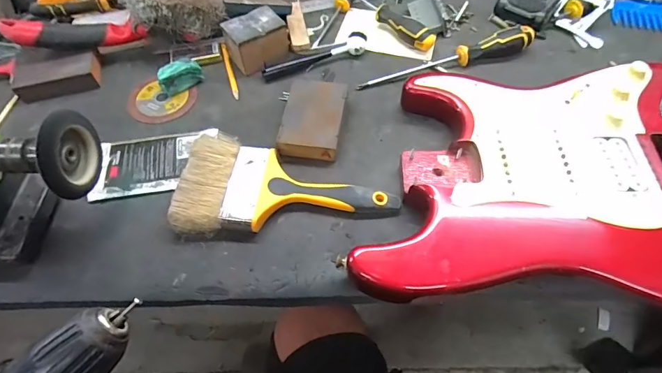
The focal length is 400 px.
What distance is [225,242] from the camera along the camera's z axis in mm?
416

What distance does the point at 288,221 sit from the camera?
424 millimetres

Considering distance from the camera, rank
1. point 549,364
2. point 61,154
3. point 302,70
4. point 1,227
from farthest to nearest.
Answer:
point 549,364 → point 302,70 → point 1,227 → point 61,154

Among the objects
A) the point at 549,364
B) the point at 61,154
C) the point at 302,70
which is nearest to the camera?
the point at 61,154

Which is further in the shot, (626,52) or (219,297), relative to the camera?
(626,52)

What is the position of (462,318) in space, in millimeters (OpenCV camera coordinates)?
(359, 359, 1072)

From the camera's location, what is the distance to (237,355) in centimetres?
112.6

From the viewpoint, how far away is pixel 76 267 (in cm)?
42.3

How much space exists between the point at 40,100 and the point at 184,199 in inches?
11.60

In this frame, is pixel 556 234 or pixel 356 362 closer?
pixel 556 234

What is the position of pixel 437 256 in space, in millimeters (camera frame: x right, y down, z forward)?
(96, 62, 354)

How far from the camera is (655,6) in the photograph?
23.82 inches

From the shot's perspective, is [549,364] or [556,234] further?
[549,364]

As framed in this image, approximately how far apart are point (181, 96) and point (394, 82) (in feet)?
0.936

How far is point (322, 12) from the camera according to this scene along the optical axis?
62.9cm

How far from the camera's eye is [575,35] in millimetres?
576

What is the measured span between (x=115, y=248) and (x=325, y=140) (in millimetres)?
253

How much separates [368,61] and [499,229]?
31.1 centimetres

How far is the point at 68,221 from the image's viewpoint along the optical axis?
437mm

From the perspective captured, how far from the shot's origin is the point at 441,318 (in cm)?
106.9

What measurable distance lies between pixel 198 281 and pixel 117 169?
17.5 cm

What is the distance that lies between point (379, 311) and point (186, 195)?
76.9cm

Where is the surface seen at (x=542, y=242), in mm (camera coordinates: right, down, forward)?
(192, 51, 357)
